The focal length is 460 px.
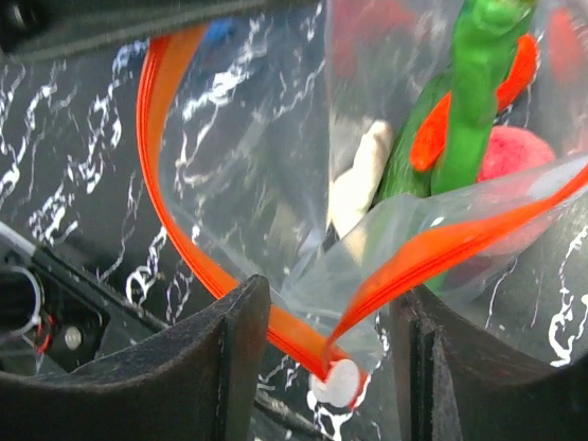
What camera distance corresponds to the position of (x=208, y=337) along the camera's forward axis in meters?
0.10

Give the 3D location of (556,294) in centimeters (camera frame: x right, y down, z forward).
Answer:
(17.2, 4.8, 27.9)

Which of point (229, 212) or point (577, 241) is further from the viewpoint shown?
point (229, 212)

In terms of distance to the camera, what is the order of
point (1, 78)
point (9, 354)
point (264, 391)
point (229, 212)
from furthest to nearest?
1. point (1, 78)
2. point (9, 354)
3. point (229, 212)
4. point (264, 391)

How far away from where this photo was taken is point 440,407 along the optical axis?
84 millimetres

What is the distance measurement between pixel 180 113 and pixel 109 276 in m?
0.17

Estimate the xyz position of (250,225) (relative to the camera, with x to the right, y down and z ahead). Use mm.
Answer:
(-35, 4, 392)

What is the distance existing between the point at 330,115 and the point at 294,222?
0.09 metres

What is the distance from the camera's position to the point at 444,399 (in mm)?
80

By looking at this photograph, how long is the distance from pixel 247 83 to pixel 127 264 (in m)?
0.20

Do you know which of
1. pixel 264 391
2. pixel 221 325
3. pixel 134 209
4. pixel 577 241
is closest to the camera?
pixel 221 325

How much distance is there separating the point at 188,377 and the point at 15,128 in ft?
1.82

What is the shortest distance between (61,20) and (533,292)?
288 millimetres

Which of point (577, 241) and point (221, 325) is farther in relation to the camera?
point (577, 241)

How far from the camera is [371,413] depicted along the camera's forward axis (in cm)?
32.8

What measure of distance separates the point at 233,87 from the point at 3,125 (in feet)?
0.98

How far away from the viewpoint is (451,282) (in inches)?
12.17

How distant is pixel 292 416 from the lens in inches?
14.14

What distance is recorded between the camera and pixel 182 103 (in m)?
0.44

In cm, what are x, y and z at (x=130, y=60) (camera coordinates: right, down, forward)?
(-15.7, -15.5, 47.3)

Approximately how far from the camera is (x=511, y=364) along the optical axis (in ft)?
0.23

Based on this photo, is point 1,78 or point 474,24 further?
point 1,78

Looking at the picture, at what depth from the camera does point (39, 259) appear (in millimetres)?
501
